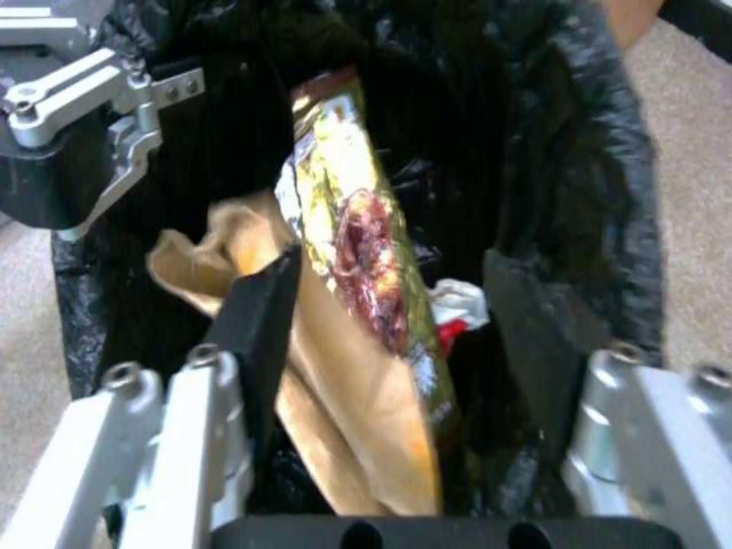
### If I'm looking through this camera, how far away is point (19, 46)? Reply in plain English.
Relative to the camera, point (19, 46) sits at a depth of 16.5 cm.

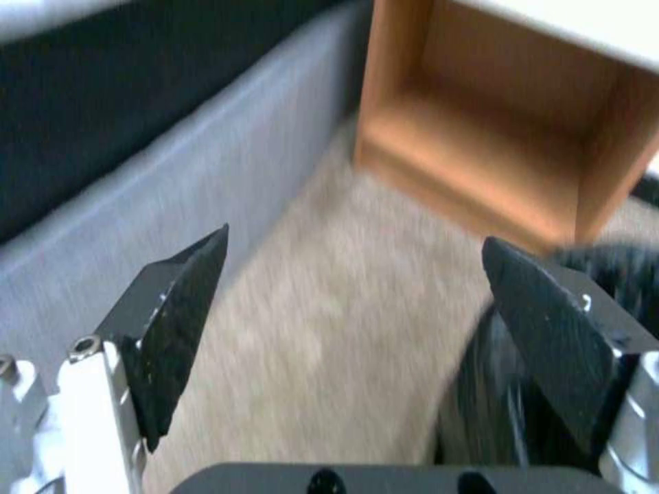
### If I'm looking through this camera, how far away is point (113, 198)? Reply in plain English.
Relative to the camera, point (113, 198) sits at a depth of 30.8 cm.

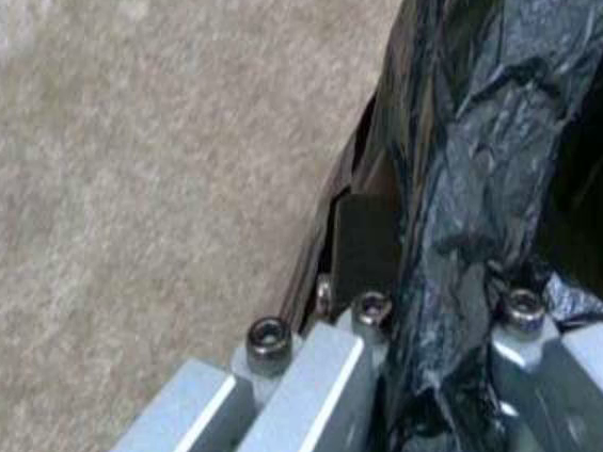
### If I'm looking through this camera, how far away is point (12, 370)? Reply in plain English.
Relative to the camera, point (12, 370) sits at a depth of 32.1 cm.

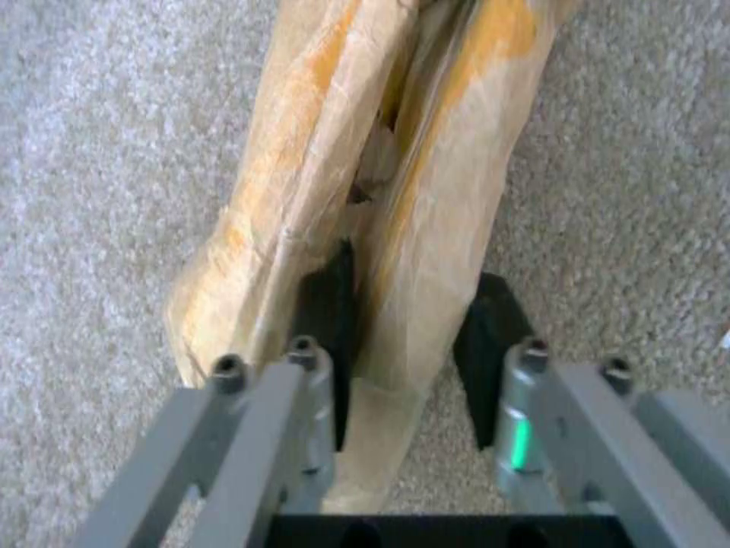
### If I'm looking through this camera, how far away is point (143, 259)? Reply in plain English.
Relative to the camera, point (143, 259) sits at a depth of 17.1 cm.

